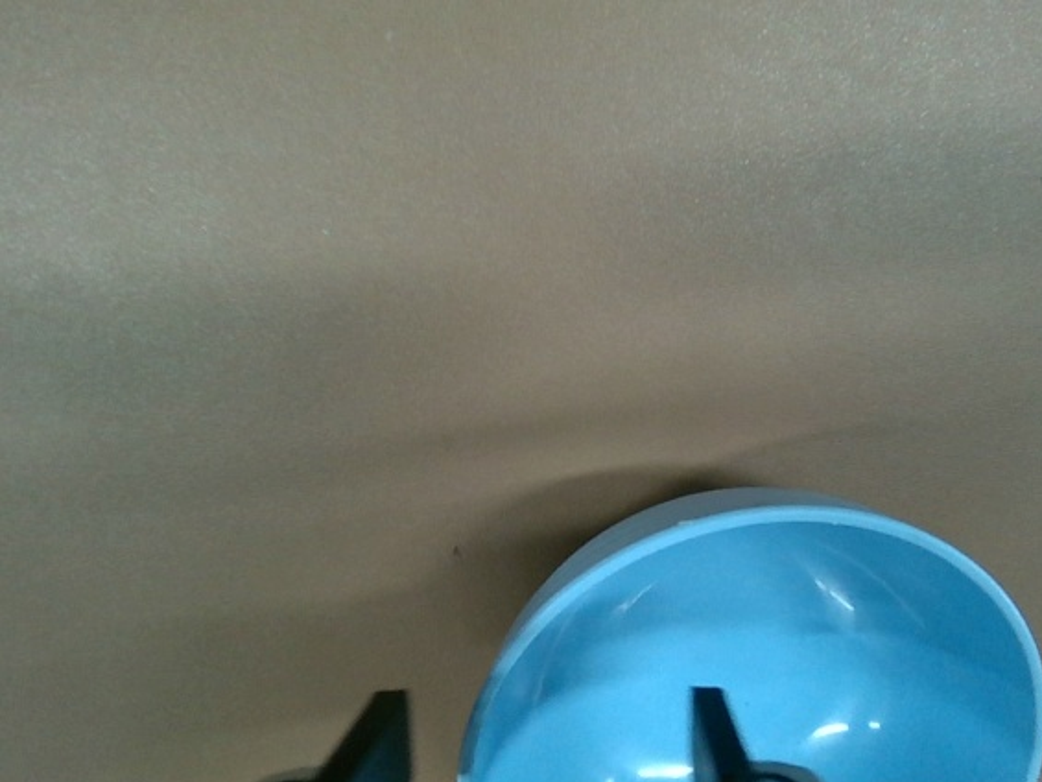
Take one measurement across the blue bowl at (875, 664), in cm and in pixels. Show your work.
Actual size ≈ 12.1 cm
Edges: (475, 711), (1035, 648)
Size in pixels = √((1035 - 475)² + (711 - 648)²) = 564 px
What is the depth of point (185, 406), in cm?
17.6
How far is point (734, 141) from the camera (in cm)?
16.8
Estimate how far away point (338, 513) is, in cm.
18.8
